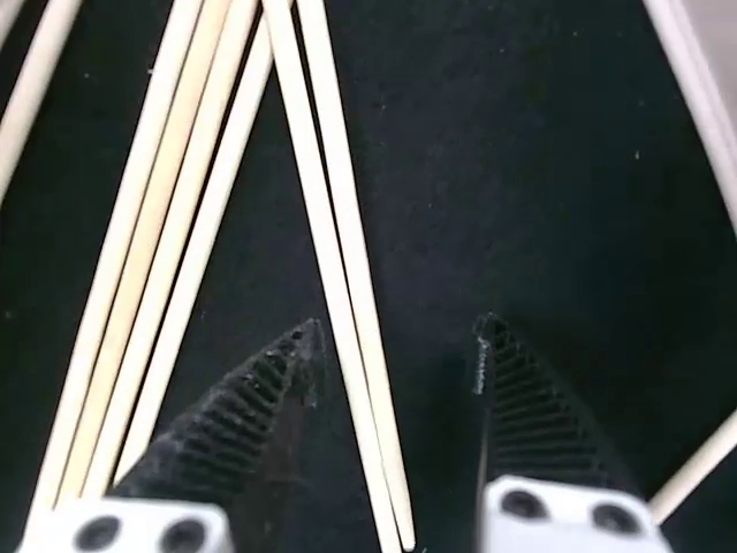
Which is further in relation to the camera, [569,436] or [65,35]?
[65,35]

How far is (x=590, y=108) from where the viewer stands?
130 mm

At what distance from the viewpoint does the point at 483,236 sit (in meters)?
0.137

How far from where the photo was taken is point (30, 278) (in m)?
0.134

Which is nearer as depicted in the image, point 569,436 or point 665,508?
point 569,436

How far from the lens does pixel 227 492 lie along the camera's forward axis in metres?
0.082

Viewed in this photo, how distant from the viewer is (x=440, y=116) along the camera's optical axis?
12.9 cm

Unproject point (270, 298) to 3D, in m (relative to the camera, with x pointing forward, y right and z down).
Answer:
(0.138, -0.024, 0.008)

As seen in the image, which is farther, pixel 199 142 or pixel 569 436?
pixel 199 142

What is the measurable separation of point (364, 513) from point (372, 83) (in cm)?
11.9

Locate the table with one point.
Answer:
(518, 173)

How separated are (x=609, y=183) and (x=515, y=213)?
25 mm

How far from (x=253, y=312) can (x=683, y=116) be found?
12.0cm

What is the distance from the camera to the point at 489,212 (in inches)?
5.33

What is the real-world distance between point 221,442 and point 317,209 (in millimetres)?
63

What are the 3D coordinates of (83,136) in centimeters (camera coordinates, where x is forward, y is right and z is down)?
(12.7, -6.7, -3.2)

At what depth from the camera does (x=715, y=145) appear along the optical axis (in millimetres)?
132

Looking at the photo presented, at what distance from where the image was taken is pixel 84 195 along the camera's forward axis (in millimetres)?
130
